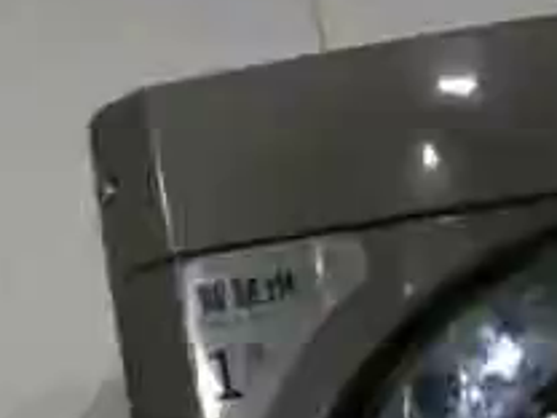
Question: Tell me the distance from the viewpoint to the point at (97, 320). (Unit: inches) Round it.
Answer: 55 inches

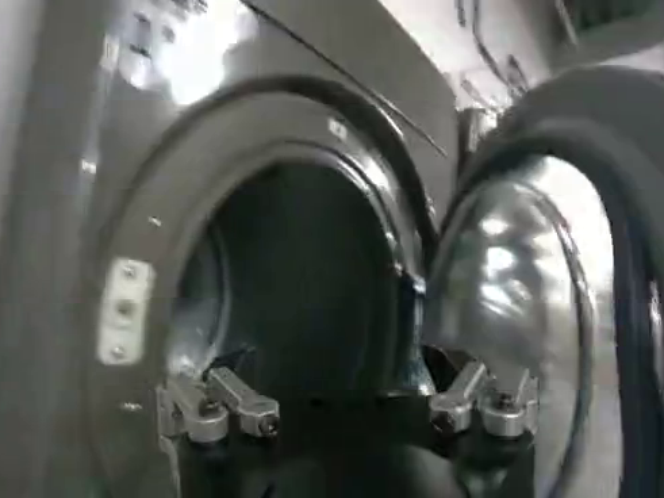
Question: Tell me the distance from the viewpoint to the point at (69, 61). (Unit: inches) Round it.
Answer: 13 inches

